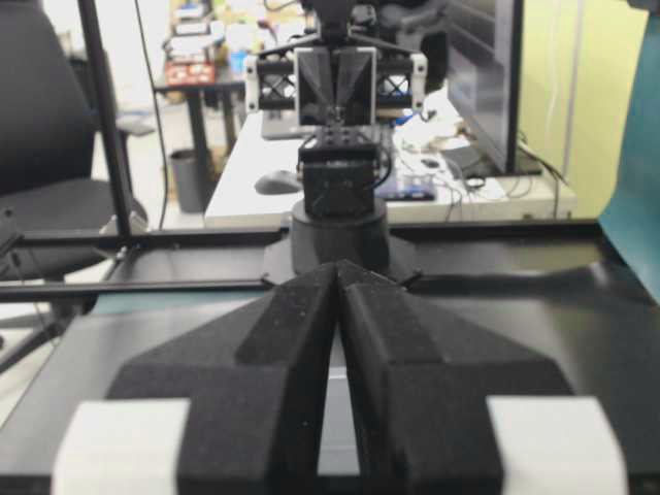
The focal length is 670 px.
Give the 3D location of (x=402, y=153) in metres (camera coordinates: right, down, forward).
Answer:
(0.156, -0.212, 1.362)

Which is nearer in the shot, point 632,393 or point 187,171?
point 632,393

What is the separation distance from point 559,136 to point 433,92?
3.060 feet

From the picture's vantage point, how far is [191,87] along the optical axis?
85.78 inches

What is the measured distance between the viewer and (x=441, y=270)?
82.1cm

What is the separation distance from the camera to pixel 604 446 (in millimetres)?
70

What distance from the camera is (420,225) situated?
91.1 cm

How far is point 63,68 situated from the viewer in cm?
191.6

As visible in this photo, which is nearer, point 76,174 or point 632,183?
point 632,183

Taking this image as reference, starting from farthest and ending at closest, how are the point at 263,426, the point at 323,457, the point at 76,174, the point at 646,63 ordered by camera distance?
the point at 76,174 > the point at 646,63 > the point at 323,457 > the point at 263,426

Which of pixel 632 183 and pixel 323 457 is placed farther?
pixel 632 183

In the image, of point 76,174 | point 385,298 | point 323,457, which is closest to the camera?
point 385,298

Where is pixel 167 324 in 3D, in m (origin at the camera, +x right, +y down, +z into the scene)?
(-0.170, 0.072, 0.719)

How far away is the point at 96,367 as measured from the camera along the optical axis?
2.159 feet

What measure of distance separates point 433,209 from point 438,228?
229mm

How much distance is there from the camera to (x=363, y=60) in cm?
58.8

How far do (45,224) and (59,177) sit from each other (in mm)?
313

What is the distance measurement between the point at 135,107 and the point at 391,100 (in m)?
3.61

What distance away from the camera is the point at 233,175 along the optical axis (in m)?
1.23

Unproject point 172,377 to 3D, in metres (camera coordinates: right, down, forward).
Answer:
(-0.019, 0.015, 0.081)

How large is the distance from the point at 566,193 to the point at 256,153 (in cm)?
58.9

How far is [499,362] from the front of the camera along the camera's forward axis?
8.4 centimetres

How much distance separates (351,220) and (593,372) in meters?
0.29
